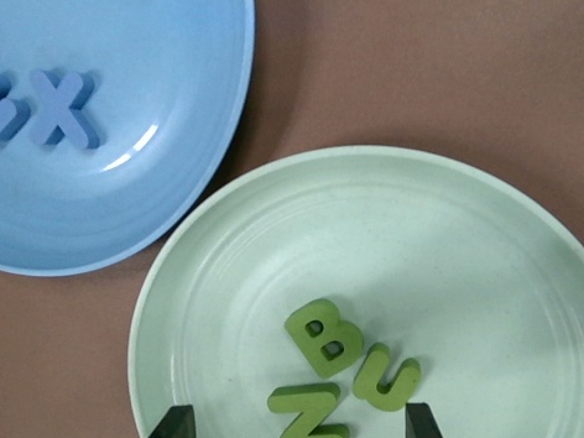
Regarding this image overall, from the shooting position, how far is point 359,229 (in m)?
0.20

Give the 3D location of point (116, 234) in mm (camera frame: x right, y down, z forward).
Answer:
(-75, 7, 213)

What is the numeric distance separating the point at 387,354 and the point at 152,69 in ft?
0.51

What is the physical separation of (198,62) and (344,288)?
110 mm

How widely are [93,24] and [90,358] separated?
6.15 inches

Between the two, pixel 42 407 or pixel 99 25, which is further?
pixel 42 407

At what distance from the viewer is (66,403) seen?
253 millimetres

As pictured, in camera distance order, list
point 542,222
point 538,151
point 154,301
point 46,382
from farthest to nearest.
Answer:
1. point 46,382
2. point 154,301
3. point 538,151
4. point 542,222

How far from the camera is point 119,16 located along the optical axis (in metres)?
0.21

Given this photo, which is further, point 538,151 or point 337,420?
point 337,420

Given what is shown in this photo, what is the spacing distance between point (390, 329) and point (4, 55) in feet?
0.68

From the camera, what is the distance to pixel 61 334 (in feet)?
0.81

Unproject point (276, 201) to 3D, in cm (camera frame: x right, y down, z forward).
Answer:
(-0.6, -0.7, 19.5)

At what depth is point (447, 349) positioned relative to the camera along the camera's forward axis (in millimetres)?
193

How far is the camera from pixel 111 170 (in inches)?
8.65

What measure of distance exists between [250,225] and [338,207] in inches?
1.48

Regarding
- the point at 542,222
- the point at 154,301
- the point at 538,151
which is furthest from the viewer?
the point at 154,301

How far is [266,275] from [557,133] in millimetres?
130

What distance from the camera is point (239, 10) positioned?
0.588 ft

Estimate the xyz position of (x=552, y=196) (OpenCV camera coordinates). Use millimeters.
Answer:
(102, -9, 179)

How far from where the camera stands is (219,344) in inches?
8.62

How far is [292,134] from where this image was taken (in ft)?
0.67
